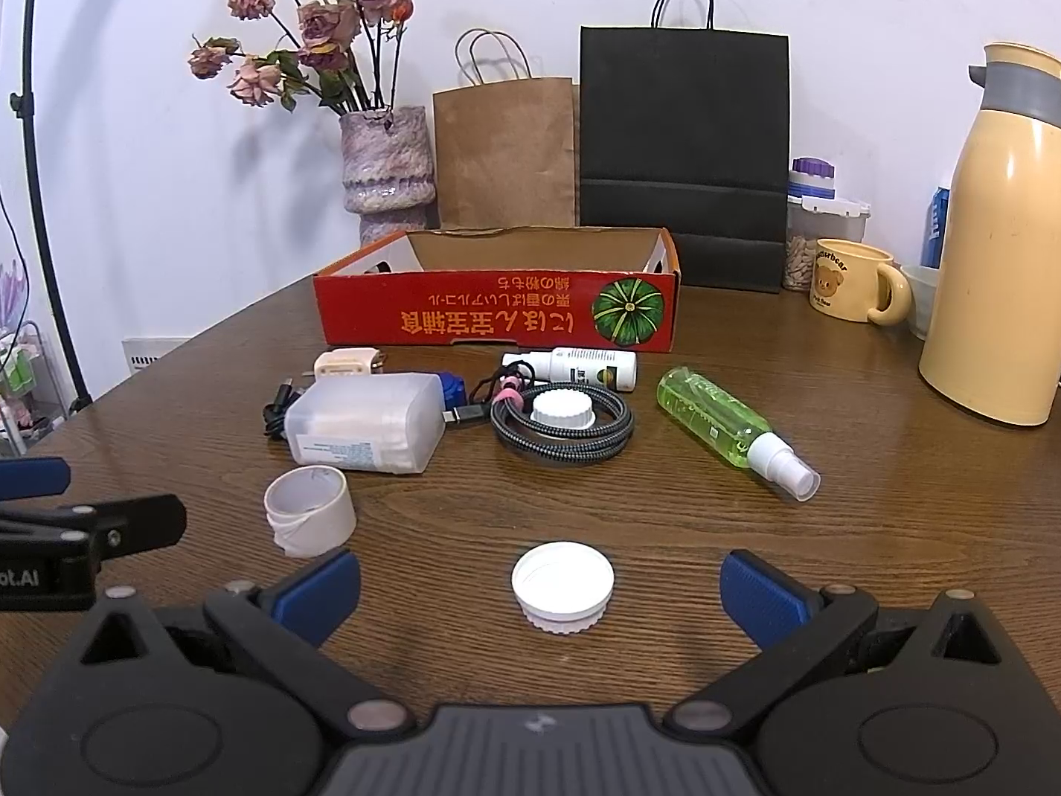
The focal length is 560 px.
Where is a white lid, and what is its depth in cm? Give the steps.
Pixel: (563, 582)
Opposite edges: (513, 586), (612, 586)
Size in pixels = 612 - 513 = 99 px
True size ~ 4.0 cm
Distance = focal length * true size / size in pixels = 560 * 4.0 / 99 = 22.6 cm
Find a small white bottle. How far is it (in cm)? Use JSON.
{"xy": [608, 367], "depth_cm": 38.6}
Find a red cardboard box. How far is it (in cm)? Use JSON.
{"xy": [526, 286], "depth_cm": 44.9}
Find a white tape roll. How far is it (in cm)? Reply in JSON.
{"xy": [307, 531], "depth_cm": 24.7}
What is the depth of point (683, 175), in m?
0.60
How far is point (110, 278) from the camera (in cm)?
104.7
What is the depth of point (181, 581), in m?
0.23
